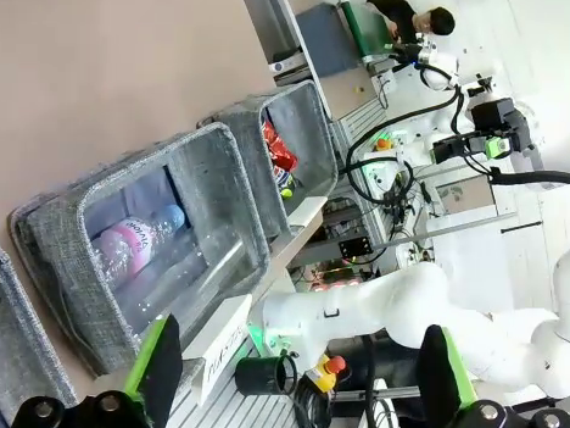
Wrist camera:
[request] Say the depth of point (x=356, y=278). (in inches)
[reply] Close to 85.6in.
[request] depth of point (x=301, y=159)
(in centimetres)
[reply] Close to 93.3cm.
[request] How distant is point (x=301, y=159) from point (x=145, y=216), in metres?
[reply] The distance is about 0.457m.
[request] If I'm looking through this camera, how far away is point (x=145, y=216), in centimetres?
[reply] Around 54.7cm.
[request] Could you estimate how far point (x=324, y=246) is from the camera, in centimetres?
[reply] Estimated at 217.2cm.
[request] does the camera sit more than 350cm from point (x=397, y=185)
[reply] no
